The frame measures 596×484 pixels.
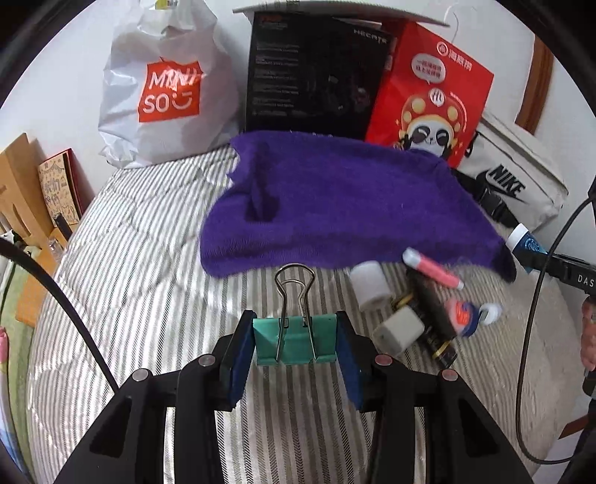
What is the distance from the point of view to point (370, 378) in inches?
2.68

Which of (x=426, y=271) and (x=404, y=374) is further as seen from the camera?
(x=426, y=271)

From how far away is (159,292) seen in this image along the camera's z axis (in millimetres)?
168

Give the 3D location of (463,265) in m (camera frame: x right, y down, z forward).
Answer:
(0.210, 0.009, 0.227)

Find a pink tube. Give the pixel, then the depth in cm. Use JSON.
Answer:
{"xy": [434, 268], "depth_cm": 19.2}

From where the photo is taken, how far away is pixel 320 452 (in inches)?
4.21

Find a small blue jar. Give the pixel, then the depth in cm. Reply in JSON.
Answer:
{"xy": [462, 317], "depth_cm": 16.1}

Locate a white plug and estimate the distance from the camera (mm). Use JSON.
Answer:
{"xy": [399, 329], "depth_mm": 145}

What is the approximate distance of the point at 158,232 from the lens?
0.208 meters

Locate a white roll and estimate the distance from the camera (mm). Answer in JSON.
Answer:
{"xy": [368, 285], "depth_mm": 167}

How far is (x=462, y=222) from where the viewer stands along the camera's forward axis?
280 mm

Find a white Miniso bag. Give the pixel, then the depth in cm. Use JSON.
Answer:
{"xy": [167, 89], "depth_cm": 18.9}

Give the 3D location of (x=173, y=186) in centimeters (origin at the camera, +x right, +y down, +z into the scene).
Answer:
(-15.8, -9.4, 25.7)

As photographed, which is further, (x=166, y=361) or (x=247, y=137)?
(x=247, y=137)

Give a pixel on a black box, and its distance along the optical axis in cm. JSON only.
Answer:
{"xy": [313, 77], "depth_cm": 26.4}

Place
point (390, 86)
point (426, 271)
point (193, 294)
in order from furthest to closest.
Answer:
1. point (390, 86)
2. point (426, 271)
3. point (193, 294)

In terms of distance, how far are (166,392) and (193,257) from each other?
0.147m

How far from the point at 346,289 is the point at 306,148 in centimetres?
22.4

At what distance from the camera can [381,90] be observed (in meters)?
0.275

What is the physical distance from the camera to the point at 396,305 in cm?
18.0

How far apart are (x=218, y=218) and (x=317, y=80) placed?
0.895ft

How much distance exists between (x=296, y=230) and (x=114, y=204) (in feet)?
0.823

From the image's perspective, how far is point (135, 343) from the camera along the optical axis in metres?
0.136
